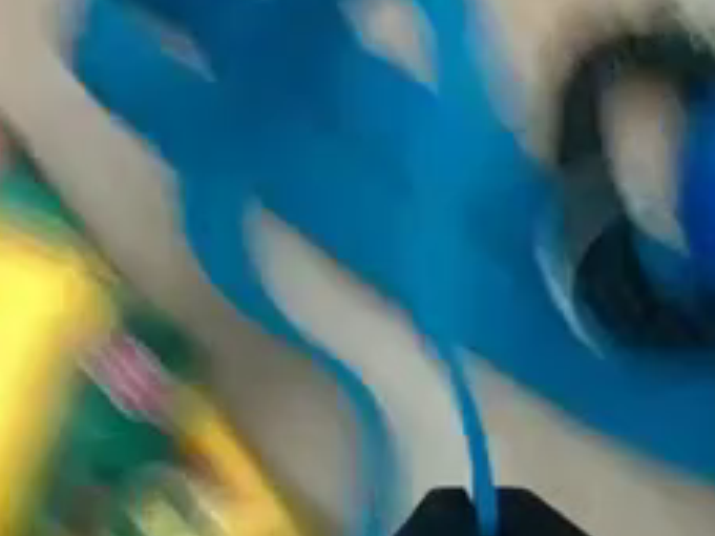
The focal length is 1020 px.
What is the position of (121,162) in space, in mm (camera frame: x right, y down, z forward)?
(-39, -17, 172)

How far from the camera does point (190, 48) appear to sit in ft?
0.561

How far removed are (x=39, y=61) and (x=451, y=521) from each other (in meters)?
0.125

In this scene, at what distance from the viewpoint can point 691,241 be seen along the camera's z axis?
13.2cm

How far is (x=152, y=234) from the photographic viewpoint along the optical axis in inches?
6.53

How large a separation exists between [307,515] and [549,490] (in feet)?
0.114

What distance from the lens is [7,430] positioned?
0.117 meters

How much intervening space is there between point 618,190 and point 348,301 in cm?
4.3

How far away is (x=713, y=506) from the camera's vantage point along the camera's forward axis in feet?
0.450

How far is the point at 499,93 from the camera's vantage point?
165 millimetres

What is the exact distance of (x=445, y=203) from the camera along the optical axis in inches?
6.11

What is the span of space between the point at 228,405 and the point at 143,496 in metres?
0.027

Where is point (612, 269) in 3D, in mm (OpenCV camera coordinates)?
(36, 0, 145)

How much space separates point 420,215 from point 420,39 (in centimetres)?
3.3

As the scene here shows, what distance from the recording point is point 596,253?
0.147 m

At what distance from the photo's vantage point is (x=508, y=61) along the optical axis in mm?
169

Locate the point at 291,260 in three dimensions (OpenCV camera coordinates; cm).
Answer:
(-1.0, -0.1, 16.0)

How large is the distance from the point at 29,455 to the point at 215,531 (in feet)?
0.082
